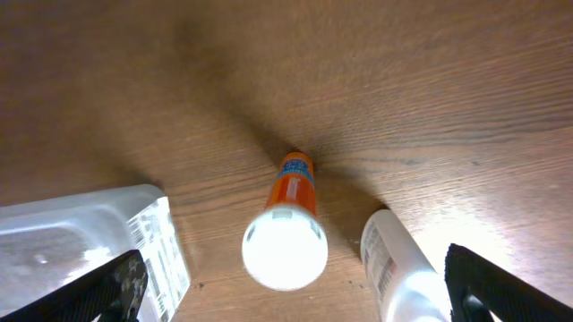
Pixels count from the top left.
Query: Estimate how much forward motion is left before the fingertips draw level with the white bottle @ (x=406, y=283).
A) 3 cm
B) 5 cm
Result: B) 5 cm
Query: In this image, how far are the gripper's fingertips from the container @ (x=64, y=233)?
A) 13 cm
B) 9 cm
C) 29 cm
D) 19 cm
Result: C) 29 cm
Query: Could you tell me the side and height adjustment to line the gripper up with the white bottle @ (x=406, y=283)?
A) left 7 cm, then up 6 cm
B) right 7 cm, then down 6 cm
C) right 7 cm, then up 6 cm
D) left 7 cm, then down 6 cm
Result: B) right 7 cm, then down 6 cm
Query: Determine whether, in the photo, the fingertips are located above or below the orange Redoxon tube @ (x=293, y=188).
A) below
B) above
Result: A) below
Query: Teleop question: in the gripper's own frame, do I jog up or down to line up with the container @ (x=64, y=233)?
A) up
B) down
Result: B) down
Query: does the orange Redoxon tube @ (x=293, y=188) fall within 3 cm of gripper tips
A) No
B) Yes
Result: A) No
